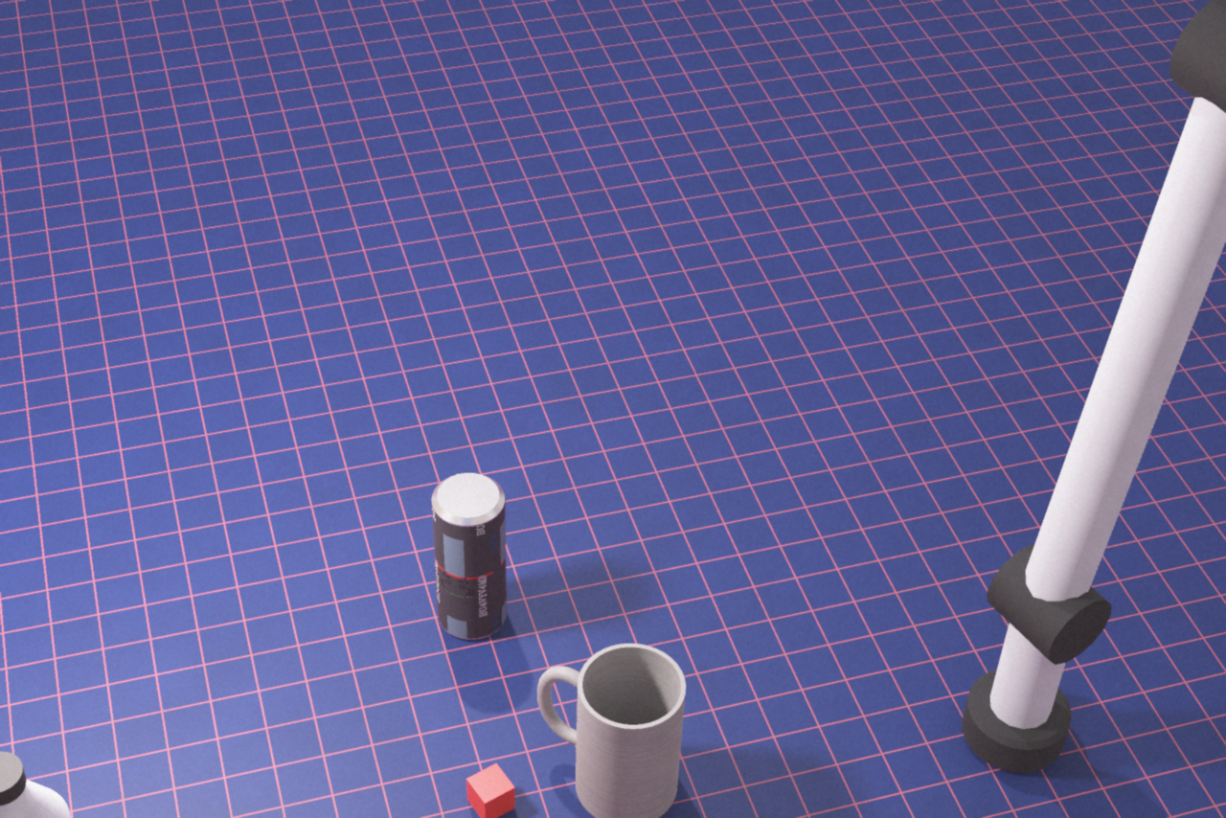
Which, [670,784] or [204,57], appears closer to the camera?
[670,784]

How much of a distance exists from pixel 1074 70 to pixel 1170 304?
100.9 cm

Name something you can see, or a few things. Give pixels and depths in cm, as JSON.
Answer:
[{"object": "can", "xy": [469, 555], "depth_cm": 137.7}]

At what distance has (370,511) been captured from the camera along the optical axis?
154.2cm

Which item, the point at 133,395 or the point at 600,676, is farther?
the point at 133,395

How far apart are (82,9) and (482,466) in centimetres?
84.8

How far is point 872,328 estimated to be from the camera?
172.8 centimetres

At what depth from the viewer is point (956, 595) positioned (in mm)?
1493

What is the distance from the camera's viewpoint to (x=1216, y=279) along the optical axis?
1.794 metres

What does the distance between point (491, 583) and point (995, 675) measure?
377 millimetres

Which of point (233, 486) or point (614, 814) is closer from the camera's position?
point (614, 814)

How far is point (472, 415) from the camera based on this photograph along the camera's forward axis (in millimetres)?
1629

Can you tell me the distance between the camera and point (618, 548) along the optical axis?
1520mm

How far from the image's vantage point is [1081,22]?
2.125 meters

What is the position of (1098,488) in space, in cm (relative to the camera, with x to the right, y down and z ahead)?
(30.7, 5.1, 120.0)

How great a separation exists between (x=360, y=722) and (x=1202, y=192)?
2.308 ft

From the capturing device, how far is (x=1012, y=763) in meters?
1.359

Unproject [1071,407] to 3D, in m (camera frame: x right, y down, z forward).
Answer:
(0.401, -0.001, 1.657)
